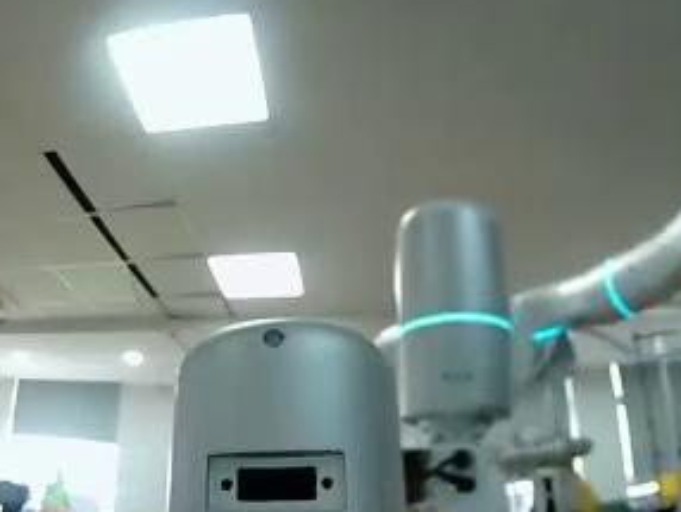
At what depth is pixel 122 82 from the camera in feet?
6.507

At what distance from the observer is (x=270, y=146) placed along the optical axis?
2.460 metres

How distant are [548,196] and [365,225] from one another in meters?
1.144

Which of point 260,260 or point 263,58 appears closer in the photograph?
point 263,58

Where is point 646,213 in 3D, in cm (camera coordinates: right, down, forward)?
(208.3, -34.0, 298.3)

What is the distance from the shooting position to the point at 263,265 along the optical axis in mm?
3396

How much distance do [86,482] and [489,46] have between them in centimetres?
505.4

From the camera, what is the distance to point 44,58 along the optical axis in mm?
1778

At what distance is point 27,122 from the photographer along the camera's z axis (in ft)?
6.764

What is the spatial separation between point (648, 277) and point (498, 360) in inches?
15.79

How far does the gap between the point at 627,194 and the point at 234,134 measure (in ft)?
7.754

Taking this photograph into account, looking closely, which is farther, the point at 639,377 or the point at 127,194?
the point at 639,377

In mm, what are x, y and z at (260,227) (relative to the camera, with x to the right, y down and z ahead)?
(-484, -177, 3058)

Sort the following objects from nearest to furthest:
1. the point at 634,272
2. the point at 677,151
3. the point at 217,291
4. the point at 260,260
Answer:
the point at 634,272 < the point at 677,151 < the point at 260,260 < the point at 217,291

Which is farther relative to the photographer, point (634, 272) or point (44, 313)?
point (44, 313)

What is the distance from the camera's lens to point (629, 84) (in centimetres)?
207.8

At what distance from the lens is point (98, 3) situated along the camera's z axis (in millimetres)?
1625

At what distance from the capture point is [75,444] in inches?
176.46

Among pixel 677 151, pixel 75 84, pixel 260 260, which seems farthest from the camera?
pixel 260 260

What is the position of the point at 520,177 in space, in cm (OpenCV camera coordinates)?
(101.7, -45.7, 271.7)

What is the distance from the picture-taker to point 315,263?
3458 mm

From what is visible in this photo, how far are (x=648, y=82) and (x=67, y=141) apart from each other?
9.467ft

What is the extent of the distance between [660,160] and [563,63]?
3.498 feet
